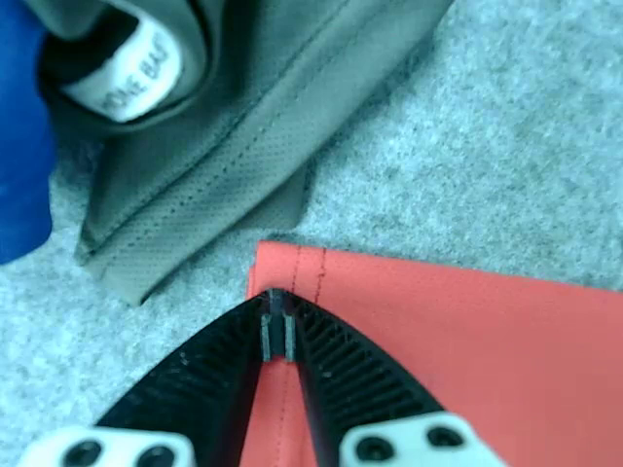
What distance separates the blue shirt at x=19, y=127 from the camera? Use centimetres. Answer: 7.1 cm
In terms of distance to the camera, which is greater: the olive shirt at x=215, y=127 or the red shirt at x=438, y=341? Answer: the red shirt
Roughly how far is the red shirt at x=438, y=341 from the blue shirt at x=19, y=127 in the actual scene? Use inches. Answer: 4.3 in
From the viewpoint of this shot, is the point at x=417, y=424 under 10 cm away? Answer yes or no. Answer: yes
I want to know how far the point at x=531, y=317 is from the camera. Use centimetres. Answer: 12.4 cm
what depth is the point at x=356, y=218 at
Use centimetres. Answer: 12.2 cm
